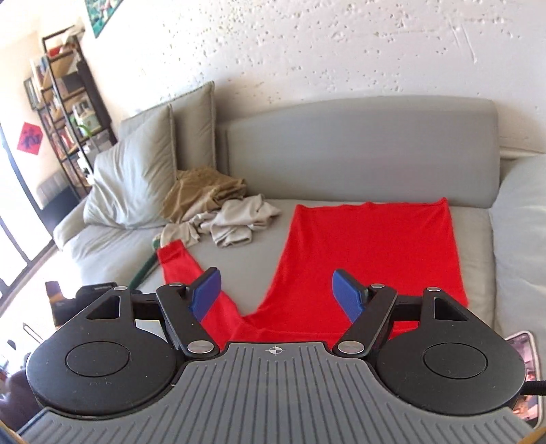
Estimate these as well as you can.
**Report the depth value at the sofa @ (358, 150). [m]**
The sofa @ (358, 150) has a depth from the camera of 0.640 m.

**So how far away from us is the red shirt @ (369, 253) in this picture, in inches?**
Seen from the camera, the red shirt @ (369, 253) lies at a depth of 19.6 in.

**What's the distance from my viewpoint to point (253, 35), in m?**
In camera coordinates, point (253, 35) has a depth of 0.696 m.

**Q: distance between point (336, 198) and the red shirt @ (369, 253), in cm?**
A string stretched from point (336, 198) to the red shirt @ (369, 253) would measure 24.9 cm.

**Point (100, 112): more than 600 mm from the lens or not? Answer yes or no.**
yes

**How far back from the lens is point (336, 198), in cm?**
Point (336, 198) has a depth from the camera of 71.2 cm.

